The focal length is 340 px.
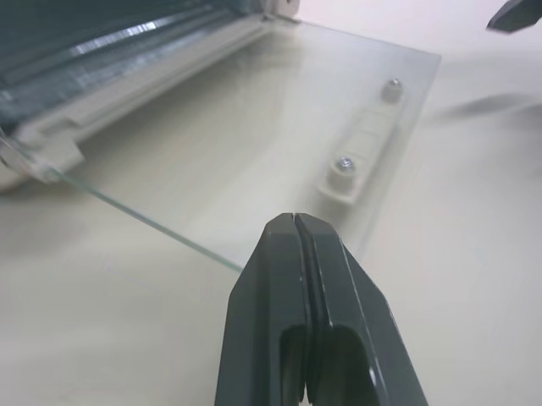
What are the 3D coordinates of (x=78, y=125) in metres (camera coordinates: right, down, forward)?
(-0.084, -0.034, 0.144)

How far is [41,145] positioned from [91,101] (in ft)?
0.10

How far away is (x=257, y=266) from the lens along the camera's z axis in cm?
7.1

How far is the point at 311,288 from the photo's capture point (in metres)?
0.06

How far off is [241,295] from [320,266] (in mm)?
17

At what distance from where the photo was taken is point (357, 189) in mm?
165

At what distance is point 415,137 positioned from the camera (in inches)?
8.36

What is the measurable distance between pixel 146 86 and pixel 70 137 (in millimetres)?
48

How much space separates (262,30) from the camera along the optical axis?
0.26m

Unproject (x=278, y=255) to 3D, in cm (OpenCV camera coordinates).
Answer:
(0.2, 1.1, 6.9)

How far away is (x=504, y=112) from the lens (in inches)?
9.73

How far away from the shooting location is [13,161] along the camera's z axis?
0.13 metres

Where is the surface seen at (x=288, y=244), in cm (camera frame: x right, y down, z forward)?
(0.4, 0.9, 7.3)

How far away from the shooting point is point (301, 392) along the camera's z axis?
2.49 inches

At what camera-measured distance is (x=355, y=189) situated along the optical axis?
0.538 ft
